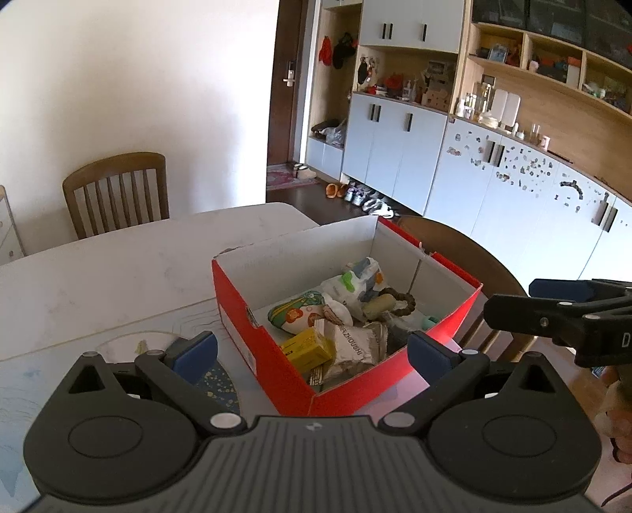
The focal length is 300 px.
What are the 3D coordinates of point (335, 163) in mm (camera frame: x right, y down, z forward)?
(216, -990, 2809)

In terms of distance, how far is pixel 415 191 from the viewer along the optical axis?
6.988ft

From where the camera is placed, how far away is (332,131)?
2.74 metres

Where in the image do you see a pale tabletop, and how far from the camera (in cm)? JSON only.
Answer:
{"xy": [119, 277], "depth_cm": 44.4}

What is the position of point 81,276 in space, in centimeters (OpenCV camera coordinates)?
(-43.2, 2.4, 42.9)

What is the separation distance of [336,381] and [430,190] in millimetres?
2001

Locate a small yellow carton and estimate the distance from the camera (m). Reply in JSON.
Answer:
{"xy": [305, 349], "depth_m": 0.303}

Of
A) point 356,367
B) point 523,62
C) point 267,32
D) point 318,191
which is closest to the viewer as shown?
point 356,367

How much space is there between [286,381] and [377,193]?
249.1 cm

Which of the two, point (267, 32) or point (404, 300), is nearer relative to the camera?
point (404, 300)

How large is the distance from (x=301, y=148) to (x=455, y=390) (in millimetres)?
3308

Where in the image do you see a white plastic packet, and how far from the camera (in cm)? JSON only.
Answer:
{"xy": [358, 281], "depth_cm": 40.0}

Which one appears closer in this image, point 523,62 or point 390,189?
point 523,62

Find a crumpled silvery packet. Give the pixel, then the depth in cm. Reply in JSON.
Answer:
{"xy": [349, 348], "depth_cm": 31.6}

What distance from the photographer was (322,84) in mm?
2743

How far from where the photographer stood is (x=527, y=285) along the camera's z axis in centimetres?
155.6

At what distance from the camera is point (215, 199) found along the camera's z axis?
138.0cm

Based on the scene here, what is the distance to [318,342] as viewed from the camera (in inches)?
11.96

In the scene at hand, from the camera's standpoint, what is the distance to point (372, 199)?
251.5 centimetres

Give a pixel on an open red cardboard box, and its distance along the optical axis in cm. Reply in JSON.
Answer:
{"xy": [253, 348], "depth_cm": 29.9}

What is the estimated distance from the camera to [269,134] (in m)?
2.98

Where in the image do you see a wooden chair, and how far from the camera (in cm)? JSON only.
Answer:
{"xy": [116, 193], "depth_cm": 101.0}

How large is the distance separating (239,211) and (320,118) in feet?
9.03
